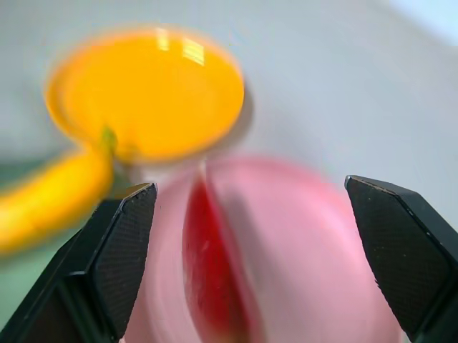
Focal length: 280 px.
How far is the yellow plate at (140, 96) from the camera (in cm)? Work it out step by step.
Real size ≈ 19.1 cm
Opposite edges: (50, 112), (243, 80)
Apparent size = √((243 - 50)² + (112 - 80)²) = 196 px
Depth = focal length · real size / apparent size = 280 · 19.1 / 196 = 27.3 cm
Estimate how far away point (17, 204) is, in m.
0.177
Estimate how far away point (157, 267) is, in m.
0.190
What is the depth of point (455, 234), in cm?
6.4
